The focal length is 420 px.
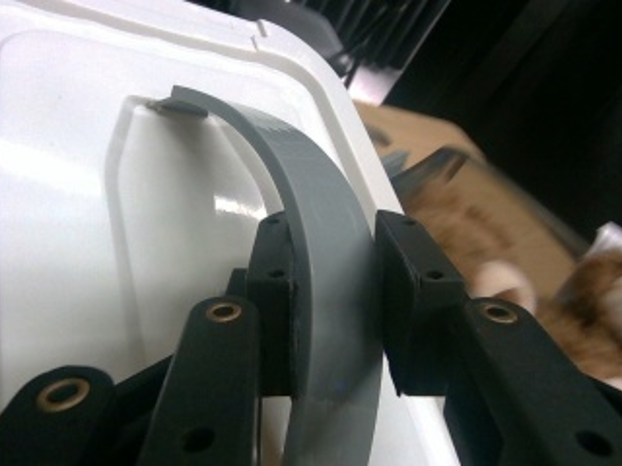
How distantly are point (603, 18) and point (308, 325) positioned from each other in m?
1.53

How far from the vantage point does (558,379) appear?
5.9 centimetres

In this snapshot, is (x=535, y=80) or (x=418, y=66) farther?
(x=418, y=66)

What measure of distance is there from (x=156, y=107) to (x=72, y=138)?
4.1cm

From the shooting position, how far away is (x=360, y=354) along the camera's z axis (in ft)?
0.29

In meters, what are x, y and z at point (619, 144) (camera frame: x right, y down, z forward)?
(0.852, -0.245, 1.187)

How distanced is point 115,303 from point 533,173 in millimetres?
1461

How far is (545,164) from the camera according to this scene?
4.343ft

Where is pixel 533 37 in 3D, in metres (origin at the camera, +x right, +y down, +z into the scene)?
(0.693, -0.610, 1.330)

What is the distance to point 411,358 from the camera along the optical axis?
0.08 meters

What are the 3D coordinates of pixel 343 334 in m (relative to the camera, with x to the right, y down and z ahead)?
(0.006, 0.021, 0.086)

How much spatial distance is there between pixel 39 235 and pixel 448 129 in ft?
2.40

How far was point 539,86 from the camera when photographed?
52.62 inches

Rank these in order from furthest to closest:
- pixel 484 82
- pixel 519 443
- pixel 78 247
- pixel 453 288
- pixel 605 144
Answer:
pixel 484 82
pixel 605 144
pixel 78 247
pixel 453 288
pixel 519 443

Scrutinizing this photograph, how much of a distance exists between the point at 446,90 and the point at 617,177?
623mm

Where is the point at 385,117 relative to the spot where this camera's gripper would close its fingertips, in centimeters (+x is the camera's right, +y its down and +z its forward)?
(10.8, -18.5, 53.7)

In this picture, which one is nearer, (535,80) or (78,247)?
(78,247)

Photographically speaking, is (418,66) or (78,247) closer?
(78,247)

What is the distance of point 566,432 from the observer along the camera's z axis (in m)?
0.05

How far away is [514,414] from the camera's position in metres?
0.06

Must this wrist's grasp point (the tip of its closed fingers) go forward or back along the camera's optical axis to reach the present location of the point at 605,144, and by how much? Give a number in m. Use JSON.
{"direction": "forward", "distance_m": 1.098}

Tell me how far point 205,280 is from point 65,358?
5.1 centimetres

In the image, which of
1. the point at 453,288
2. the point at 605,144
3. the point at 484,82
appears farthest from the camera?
the point at 484,82

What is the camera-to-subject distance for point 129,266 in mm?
124

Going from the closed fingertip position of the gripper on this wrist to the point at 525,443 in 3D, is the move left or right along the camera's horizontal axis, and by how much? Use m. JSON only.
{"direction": "right", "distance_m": 0.020}

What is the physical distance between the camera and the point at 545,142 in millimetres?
1324

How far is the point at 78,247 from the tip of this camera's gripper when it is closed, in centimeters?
7.2
